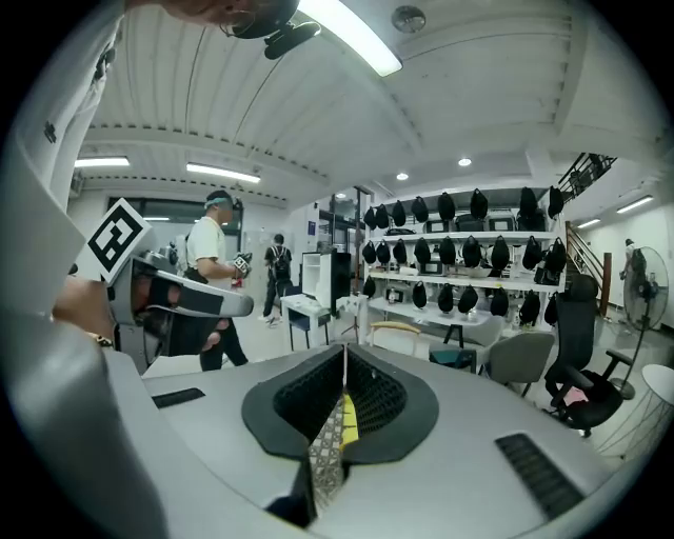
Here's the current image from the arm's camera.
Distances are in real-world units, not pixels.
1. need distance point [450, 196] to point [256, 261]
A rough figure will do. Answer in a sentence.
Taking depth into account, point [450, 196] and point [256, 261] are 13 ft apart.
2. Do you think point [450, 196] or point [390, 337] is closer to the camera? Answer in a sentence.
In this photo, of point [450, 196] and point [390, 337], the one closer to the camera is point [450, 196].
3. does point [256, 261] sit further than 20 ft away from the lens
Nope.
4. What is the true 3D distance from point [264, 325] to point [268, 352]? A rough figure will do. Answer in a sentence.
The estimated distance from point [268, 352] to point [264, 325] is 3 ft.
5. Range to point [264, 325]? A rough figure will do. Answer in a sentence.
The depth of point [264, 325] is 8 ft.
